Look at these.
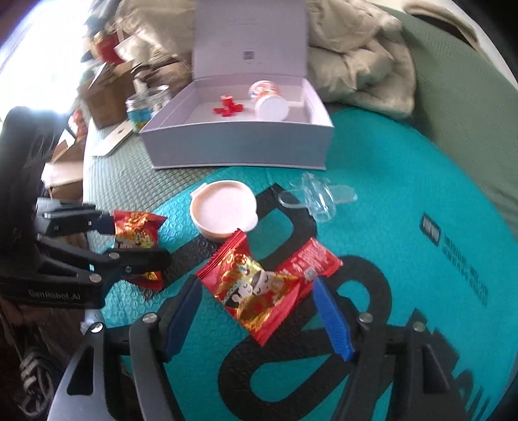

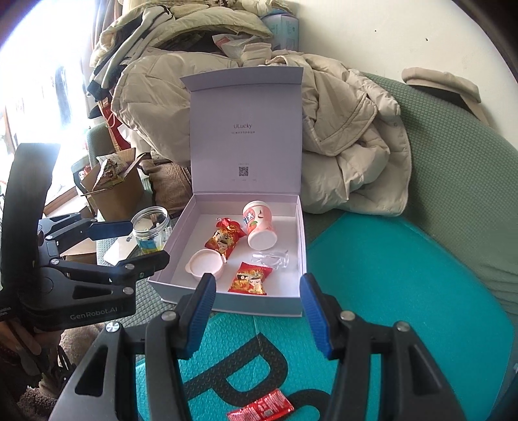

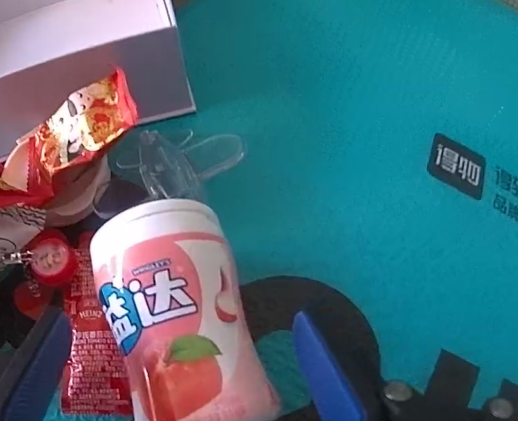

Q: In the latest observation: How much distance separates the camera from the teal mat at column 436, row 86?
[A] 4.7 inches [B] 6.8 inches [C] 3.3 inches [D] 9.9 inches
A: D
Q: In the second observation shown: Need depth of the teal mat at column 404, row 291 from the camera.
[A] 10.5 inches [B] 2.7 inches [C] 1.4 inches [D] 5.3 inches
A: A
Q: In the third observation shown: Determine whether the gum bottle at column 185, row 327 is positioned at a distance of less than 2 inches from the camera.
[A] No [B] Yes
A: A
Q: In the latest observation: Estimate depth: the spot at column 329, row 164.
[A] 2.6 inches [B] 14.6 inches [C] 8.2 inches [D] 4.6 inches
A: C
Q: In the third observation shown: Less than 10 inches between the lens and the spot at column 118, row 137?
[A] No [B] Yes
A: B
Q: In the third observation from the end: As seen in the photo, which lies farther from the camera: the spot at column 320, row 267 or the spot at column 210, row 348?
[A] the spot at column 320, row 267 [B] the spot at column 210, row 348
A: A
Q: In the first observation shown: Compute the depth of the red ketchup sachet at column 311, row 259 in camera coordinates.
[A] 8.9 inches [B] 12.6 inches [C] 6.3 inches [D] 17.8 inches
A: C
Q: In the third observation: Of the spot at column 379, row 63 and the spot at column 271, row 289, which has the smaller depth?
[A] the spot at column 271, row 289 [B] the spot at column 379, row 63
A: A
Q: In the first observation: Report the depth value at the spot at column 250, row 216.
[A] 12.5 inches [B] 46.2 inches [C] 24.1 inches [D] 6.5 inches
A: D
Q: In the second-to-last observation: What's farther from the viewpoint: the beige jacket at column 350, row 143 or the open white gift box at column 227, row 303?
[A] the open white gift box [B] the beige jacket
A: B
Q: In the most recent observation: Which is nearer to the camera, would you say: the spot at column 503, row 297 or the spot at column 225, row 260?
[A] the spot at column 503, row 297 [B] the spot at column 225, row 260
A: B
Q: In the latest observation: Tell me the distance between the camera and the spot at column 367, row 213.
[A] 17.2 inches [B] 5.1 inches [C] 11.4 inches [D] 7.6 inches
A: D
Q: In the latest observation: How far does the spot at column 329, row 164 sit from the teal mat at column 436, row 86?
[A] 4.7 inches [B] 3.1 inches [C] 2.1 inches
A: A
